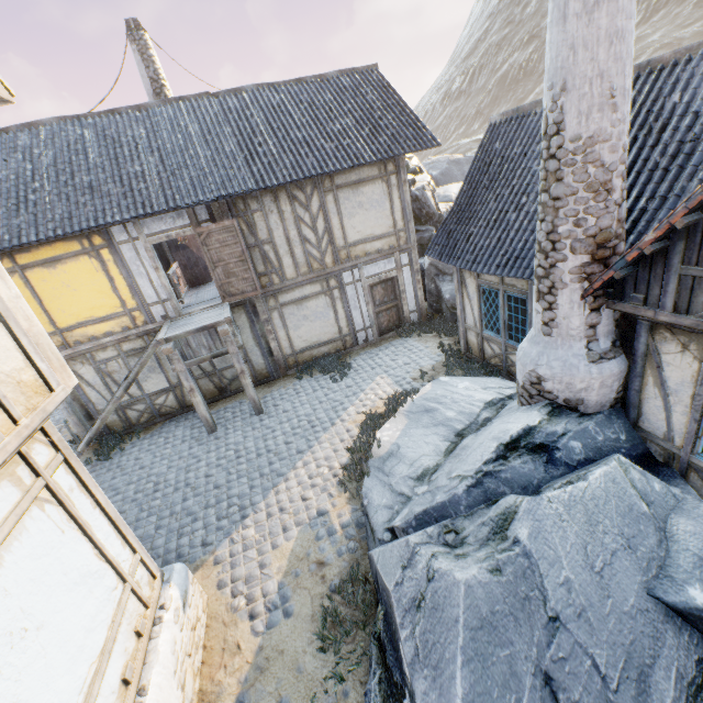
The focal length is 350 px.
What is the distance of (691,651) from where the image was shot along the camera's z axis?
140 inches

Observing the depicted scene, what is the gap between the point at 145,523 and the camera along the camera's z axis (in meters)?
7.54

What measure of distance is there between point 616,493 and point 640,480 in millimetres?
592

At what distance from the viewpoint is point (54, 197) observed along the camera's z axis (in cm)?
888

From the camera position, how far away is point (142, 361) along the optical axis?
28.9 ft

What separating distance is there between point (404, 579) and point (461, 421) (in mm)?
3910

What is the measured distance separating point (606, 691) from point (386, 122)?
42.7ft

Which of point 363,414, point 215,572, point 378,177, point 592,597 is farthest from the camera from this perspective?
point 378,177

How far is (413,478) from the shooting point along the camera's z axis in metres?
6.30

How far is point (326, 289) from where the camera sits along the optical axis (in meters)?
11.7

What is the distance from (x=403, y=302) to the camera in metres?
12.8

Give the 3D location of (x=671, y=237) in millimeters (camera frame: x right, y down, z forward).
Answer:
(3638, -1292, 3994)

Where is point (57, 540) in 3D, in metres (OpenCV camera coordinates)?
(-2.99, 1.93, 3.58)

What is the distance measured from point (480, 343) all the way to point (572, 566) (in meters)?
6.52

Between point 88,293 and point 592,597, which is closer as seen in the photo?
point 592,597

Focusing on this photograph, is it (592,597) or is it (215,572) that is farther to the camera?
(215,572)

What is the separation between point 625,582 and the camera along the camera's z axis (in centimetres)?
380

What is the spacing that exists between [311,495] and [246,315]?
20.3 ft

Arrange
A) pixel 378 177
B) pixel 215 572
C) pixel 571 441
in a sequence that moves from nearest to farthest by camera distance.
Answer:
pixel 571 441
pixel 215 572
pixel 378 177

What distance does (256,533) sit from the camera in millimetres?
6660

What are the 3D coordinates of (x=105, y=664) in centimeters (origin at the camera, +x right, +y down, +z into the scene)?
(-254, 323, 363)

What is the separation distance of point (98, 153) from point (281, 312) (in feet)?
21.7

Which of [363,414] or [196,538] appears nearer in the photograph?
[196,538]
